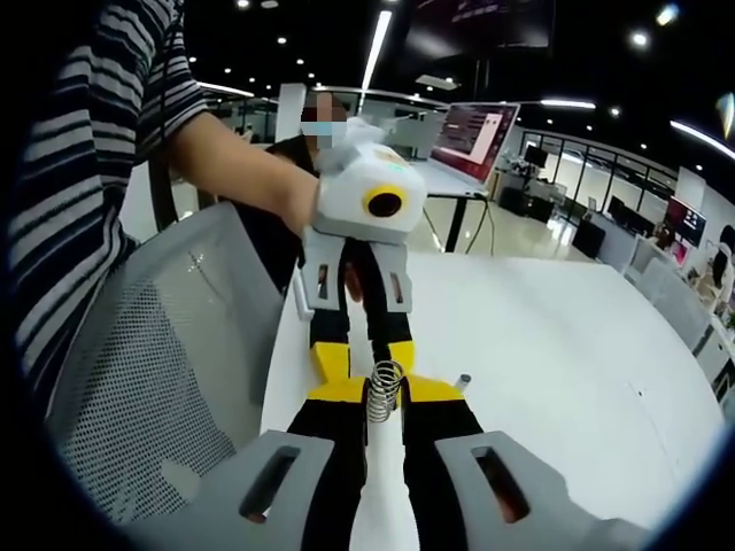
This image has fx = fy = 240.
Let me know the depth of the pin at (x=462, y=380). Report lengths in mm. 201
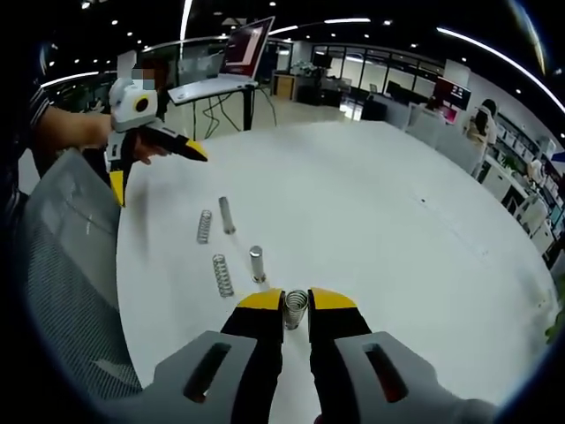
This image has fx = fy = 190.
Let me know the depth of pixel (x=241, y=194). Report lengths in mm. 314
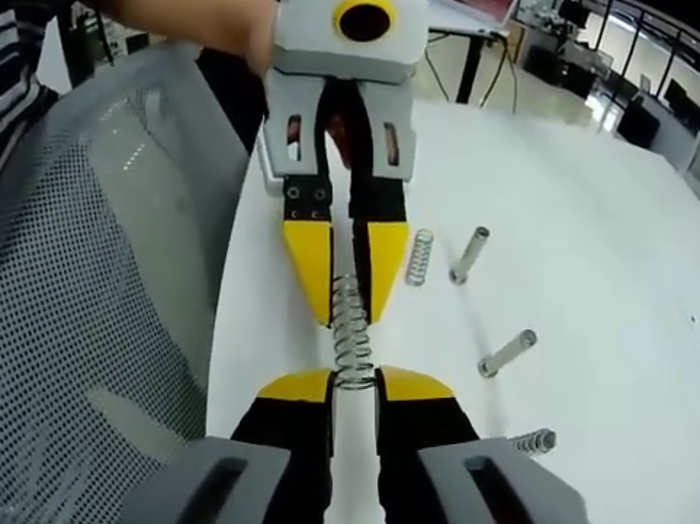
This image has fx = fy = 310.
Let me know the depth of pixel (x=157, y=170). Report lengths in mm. 217
